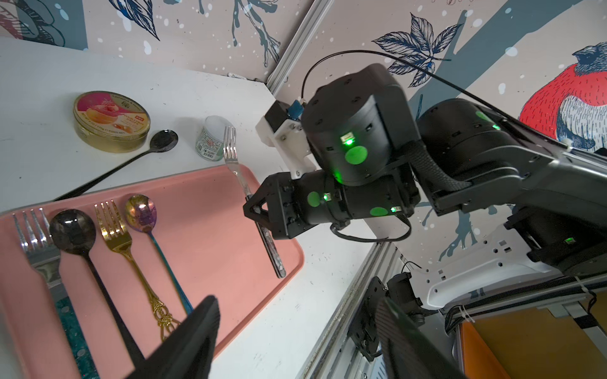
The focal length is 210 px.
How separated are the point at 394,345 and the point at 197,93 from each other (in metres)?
0.652

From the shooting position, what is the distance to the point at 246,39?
69.5 cm

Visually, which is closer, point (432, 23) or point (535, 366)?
point (432, 23)

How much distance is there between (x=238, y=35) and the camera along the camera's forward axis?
2.195 ft

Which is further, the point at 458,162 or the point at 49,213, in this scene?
the point at 49,213

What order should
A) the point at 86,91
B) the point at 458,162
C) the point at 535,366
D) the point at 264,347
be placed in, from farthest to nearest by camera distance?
the point at 535,366 → the point at 86,91 → the point at 264,347 → the point at 458,162

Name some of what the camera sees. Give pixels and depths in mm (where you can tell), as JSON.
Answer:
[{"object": "small jar", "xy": [211, 139], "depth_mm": 432}, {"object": "silver fork", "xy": [241, 183]}]

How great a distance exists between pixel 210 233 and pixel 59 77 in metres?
0.369

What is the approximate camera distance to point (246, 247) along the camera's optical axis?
41.1cm

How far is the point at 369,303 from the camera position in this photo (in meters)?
0.511

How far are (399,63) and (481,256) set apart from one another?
0.537 m

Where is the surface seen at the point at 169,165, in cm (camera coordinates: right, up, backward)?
(-25.0, 3.4, -40.9)

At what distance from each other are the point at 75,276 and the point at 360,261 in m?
0.572

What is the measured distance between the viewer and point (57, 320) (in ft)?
0.745

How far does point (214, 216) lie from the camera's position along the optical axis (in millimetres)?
406

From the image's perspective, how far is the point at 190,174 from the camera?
41.0 centimetres

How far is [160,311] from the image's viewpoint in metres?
0.281

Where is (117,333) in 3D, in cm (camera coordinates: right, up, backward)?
(-21.2, -16.3, -24.8)
